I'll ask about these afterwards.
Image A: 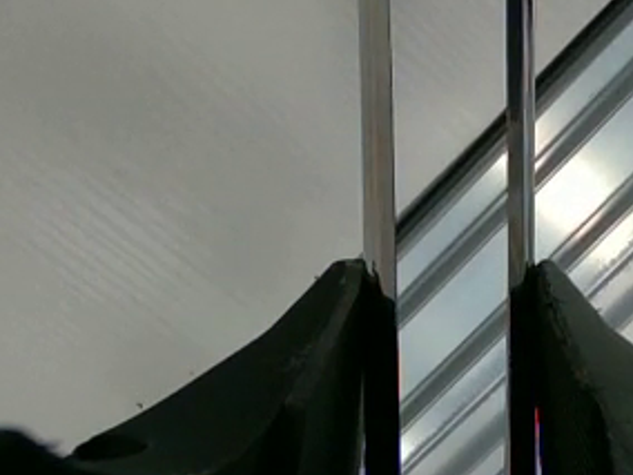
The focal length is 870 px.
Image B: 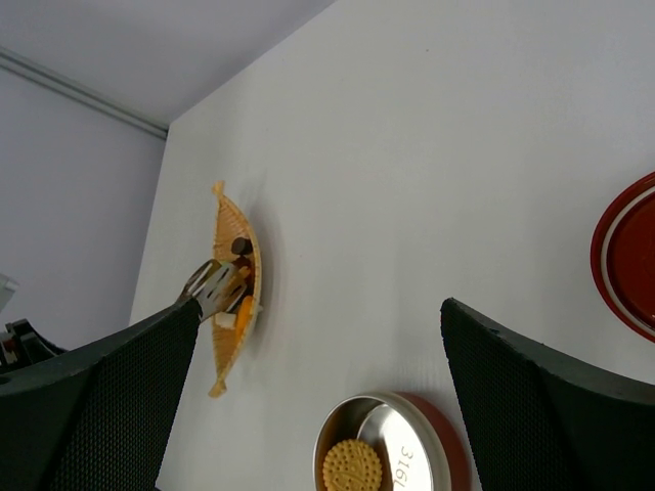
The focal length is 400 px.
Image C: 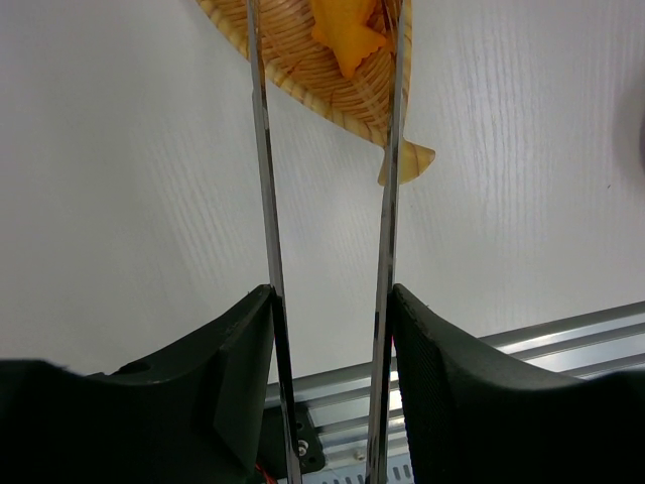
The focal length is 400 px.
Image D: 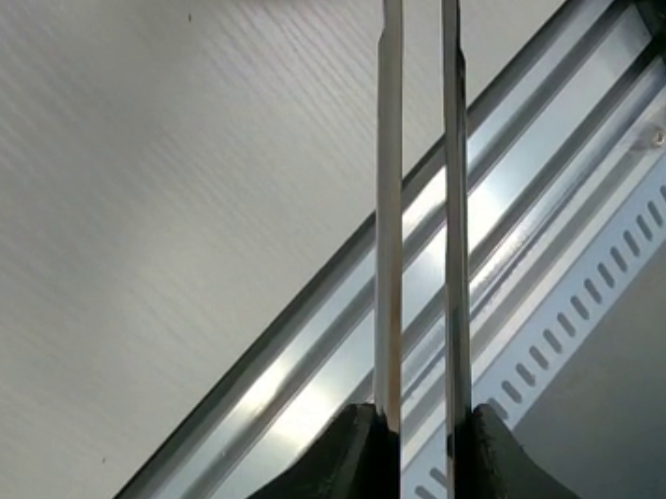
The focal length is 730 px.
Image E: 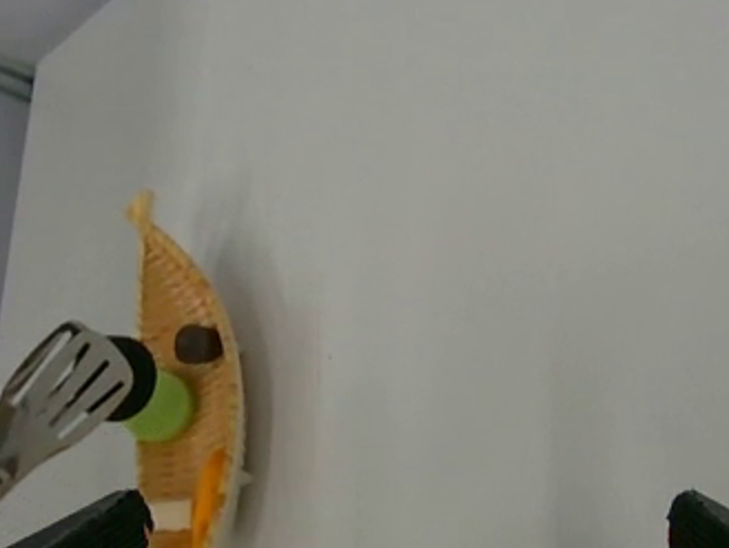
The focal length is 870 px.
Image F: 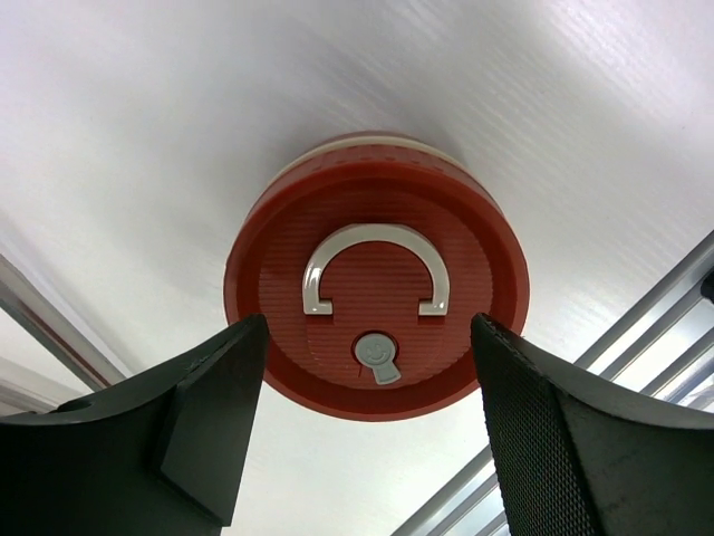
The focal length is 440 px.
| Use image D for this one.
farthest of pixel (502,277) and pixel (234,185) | Pixel (502,277) |
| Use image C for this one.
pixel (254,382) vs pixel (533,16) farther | Pixel (533,16) |
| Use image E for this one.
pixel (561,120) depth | 15.4 inches |
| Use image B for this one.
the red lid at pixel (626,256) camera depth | 9.9 inches |
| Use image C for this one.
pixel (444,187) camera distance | 10.2 inches |
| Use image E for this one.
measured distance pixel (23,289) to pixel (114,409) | 16.2 inches |
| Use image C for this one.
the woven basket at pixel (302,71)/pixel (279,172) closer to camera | The woven basket at pixel (302,71) |
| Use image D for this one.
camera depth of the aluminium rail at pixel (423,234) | 12.4 inches |
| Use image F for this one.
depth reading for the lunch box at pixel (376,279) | 6.2 inches |
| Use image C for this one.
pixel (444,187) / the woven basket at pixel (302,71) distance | 4.6 inches |
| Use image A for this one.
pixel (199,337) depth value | 12.8 inches |
